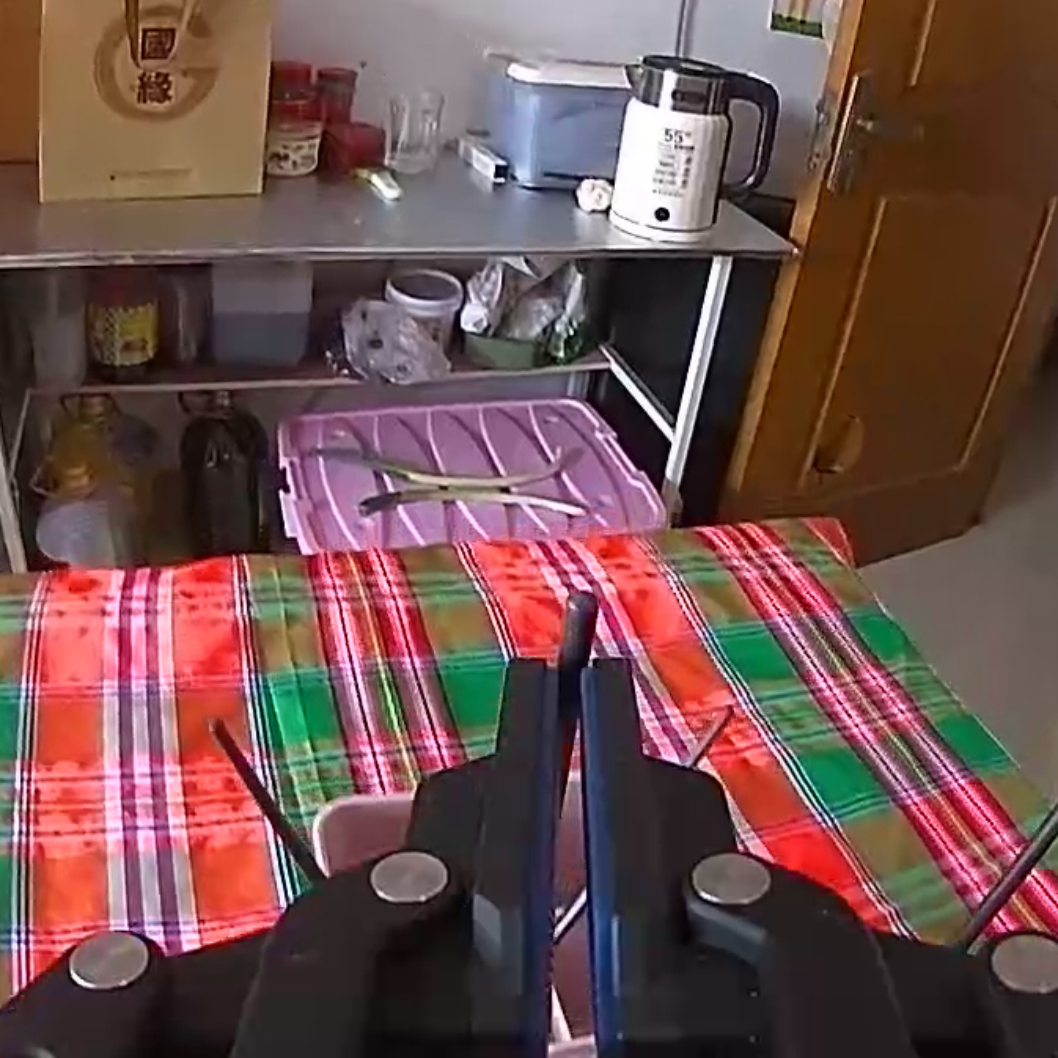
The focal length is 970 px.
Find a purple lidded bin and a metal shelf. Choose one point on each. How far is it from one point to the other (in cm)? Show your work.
Purple lidded bin: at (459, 469), depth ≈ 144.3 cm
Metal shelf: at (334, 233), depth ≈ 116.3 cm
Offset in the image plane ≈ 32.8 cm
Depth offset = 144.3 - 116.3 = 28.0 cm
Distance = √(offset in the image plane² + depth offset²) = √(32.8² + 28.0²) = 43.1 cm
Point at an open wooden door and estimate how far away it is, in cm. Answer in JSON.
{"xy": [980, 44], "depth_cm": 135.3}
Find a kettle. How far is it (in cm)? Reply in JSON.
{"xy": [681, 146], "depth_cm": 122.7}
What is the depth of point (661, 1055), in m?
0.07
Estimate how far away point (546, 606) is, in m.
0.64
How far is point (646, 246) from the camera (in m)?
1.25
